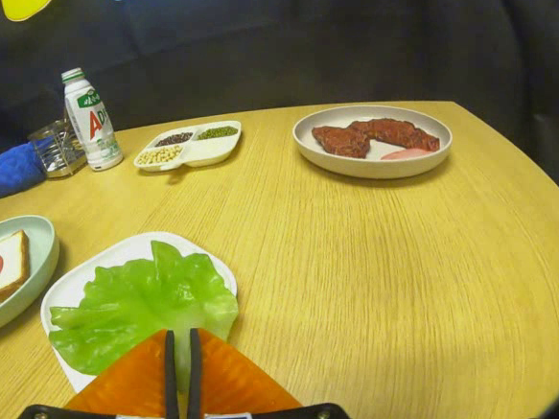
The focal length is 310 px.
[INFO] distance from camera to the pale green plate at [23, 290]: 17.5 cm.
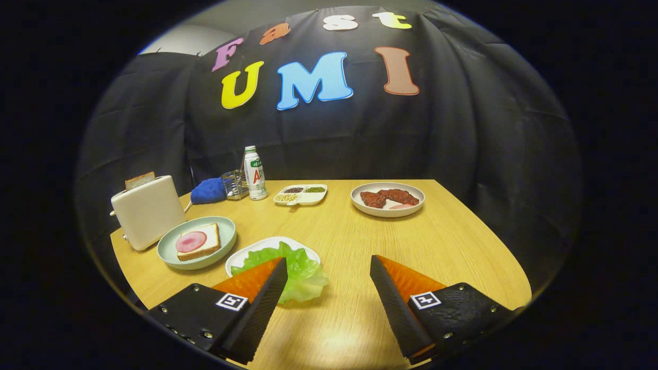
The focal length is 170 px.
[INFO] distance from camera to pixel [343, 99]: 63.9 cm.
